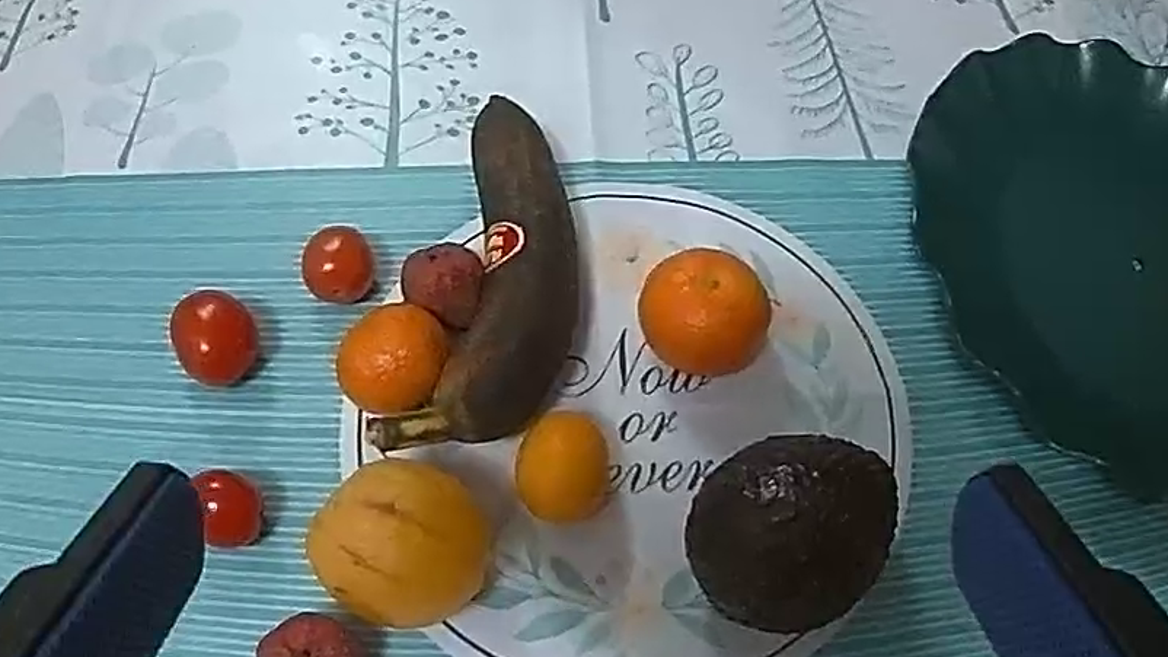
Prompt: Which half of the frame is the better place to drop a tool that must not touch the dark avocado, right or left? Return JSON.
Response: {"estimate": "left"}

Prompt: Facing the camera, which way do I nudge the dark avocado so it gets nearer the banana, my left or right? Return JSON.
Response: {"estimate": "right"}

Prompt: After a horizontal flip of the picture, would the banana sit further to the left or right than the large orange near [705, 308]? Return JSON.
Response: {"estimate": "right"}

